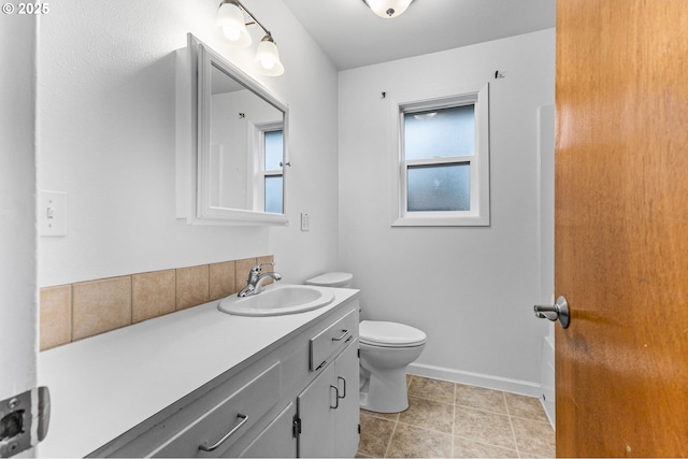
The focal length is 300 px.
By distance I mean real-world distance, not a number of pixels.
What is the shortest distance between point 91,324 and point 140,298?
14 centimetres

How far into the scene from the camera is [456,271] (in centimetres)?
222

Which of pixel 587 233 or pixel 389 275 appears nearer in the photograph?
pixel 587 233

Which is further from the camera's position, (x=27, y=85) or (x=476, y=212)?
(x=476, y=212)

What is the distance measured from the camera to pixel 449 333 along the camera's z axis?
2244 millimetres

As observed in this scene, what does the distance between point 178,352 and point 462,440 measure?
1610 millimetres

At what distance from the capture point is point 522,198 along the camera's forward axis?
207cm

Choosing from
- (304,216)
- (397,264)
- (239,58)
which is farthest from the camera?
(397,264)

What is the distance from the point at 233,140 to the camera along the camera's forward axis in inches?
50.1

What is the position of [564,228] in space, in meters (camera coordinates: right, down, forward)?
(0.52, 0.00, 0.71)

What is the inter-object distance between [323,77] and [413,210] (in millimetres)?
1257

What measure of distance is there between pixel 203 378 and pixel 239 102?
112cm

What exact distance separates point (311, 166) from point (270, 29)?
82cm

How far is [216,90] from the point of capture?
1167 millimetres

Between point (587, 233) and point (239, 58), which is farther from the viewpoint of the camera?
point (239, 58)

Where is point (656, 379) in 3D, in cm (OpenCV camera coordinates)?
(41, 20, 39)

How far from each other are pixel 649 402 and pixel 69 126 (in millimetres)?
1318

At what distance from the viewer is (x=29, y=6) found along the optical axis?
24cm

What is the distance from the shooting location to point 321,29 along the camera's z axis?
2.03 meters

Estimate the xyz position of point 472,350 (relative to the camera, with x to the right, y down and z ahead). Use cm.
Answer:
(95, 89, 219)

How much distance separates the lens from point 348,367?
4.41 ft

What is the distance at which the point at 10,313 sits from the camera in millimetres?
231

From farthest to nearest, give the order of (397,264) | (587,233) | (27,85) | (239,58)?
(397,264) → (239,58) → (587,233) → (27,85)
